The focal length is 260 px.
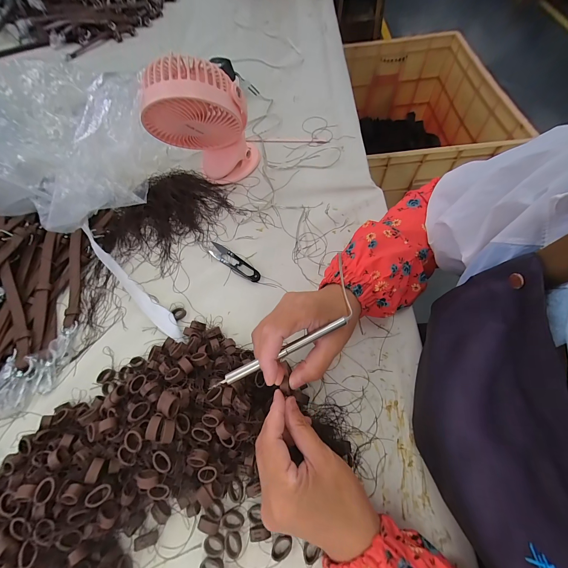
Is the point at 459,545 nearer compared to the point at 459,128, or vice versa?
the point at 459,545

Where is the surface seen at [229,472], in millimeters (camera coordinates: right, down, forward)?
(-58, 198, 276)

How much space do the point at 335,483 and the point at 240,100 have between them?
43.7cm

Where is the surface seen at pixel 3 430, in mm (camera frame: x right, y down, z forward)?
(-349, 182, 325)

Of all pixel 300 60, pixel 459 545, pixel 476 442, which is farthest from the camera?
pixel 300 60

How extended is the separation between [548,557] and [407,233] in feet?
0.92

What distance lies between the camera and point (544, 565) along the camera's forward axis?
0.16m

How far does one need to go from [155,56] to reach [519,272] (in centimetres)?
92.6

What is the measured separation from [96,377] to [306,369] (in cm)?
29.1

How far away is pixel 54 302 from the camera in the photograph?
0.39 m

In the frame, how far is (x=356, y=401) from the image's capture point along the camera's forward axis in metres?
0.31

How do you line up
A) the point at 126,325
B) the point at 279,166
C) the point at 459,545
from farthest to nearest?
the point at 279,166, the point at 126,325, the point at 459,545

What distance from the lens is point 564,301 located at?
17.5cm

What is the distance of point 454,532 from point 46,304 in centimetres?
56.4

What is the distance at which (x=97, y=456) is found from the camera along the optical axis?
0.26m

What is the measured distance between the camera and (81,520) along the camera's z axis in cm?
24.4

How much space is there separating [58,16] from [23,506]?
115.6 centimetres

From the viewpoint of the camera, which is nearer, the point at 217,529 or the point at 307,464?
the point at 307,464

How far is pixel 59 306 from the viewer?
0.39 meters

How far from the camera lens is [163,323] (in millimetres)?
357

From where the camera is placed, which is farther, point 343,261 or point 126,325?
point 126,325

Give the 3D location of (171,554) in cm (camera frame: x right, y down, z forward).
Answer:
(-11.3, 27.1, 26.2)

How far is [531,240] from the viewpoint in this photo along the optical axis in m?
0.20
